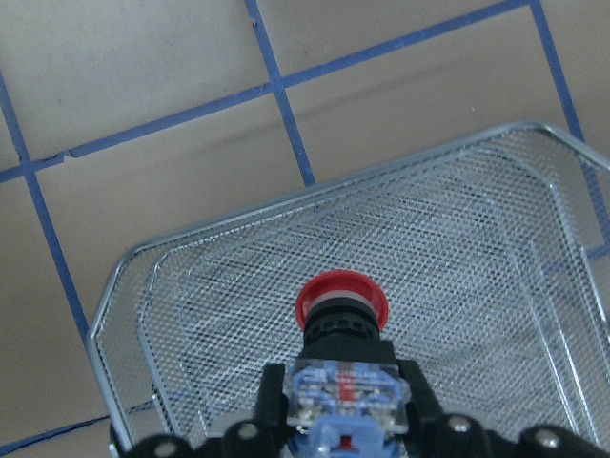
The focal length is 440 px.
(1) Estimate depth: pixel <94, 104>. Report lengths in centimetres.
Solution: around 40.1 centimetres
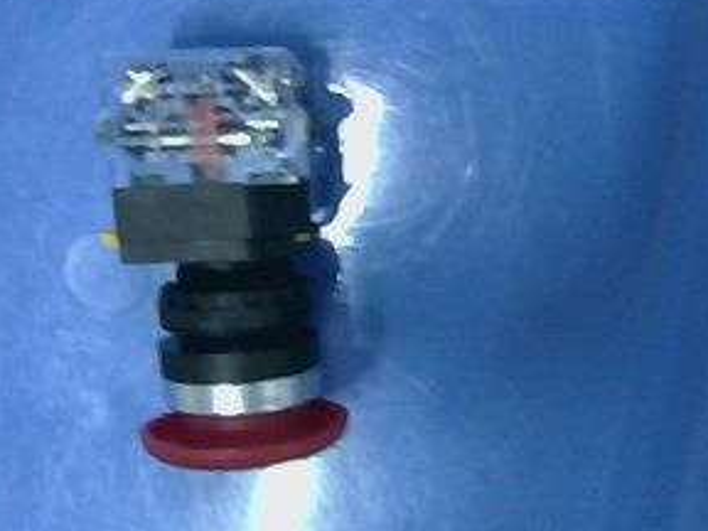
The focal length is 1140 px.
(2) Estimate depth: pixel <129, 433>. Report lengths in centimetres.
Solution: around 23.5 centimetres
